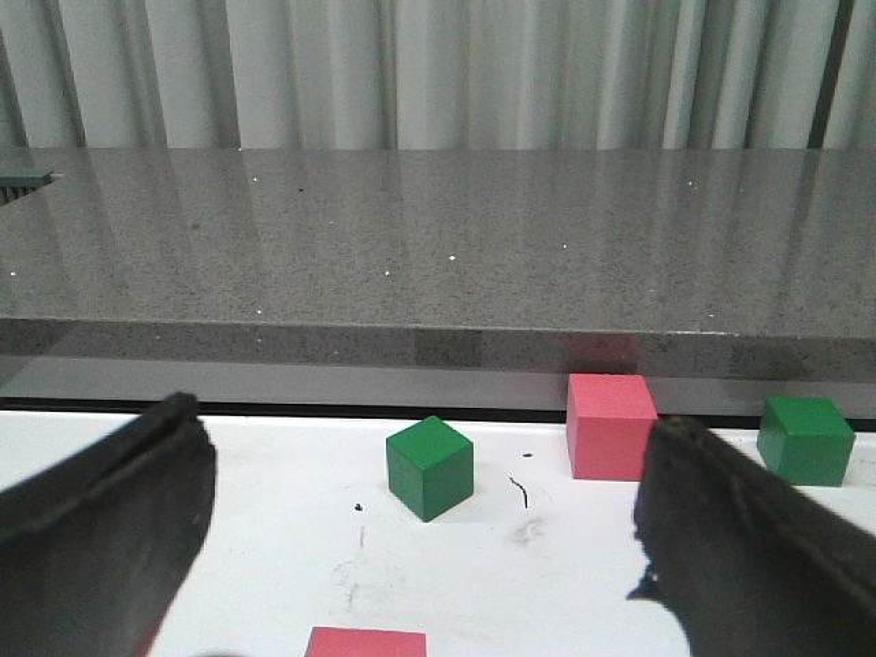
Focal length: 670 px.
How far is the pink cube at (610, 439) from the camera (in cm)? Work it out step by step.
True size: about 8.1 cm
Edges: (609, 479), (612, 375)
Apparent size = sqrt((612 - 609)^2 + (479 - 375)^2) = 104 px
Depth = focal length * true size / apparent size = 670 * 8.1 / 104 = 52.2 cm
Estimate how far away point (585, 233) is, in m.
0.76
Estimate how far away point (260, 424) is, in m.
0.60
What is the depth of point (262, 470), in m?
0.55
